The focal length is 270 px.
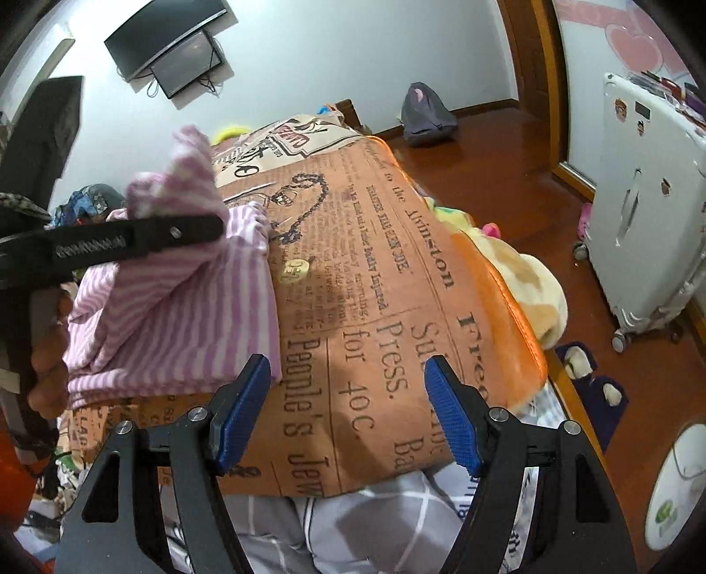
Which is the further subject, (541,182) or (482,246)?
(541,182)

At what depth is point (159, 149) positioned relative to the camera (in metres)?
1.29

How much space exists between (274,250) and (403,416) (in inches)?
8.78

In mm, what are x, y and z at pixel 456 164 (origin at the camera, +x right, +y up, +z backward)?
(573, 663, -1235)

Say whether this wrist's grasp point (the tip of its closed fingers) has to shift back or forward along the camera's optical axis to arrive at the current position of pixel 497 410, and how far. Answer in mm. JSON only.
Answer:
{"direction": "back", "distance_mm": 56}

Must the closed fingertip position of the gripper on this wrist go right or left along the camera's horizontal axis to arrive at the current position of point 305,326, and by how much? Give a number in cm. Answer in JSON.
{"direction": "left", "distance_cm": 3.3}

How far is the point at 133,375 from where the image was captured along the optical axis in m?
0.14

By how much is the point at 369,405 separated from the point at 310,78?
179.7cm

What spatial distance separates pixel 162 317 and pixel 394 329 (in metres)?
0.18

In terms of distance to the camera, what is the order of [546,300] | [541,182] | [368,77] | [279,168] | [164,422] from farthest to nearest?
[368,77], [541,182], [279,168], [546,300], [164,422]

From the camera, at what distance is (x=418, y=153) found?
1415mm

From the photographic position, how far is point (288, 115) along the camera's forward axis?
56.33 inches

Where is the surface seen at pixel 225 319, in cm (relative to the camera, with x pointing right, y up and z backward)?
(-8.6, -2.0, -17.9)

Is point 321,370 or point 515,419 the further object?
point 321,370

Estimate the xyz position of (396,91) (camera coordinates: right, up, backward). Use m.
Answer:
(0.338, 1.350, -1.451)

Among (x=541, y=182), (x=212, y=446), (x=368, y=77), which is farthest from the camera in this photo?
(x=368, y=77)

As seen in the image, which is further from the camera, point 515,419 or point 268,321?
point 268,321

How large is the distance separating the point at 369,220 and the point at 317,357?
0.17 m

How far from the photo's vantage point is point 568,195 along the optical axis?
85.3 cm

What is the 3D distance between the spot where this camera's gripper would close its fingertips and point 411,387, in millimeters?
53

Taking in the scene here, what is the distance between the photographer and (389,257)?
22.8 cm

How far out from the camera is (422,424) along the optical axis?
5.55 inches

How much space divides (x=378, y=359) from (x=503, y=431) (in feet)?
0.38

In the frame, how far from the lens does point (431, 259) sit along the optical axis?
212mm

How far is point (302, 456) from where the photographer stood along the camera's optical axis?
140 millimetres

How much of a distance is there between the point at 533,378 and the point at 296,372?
17.0 cm

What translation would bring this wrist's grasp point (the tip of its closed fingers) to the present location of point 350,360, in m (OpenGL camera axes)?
(0.001, -0.009, -0.048)
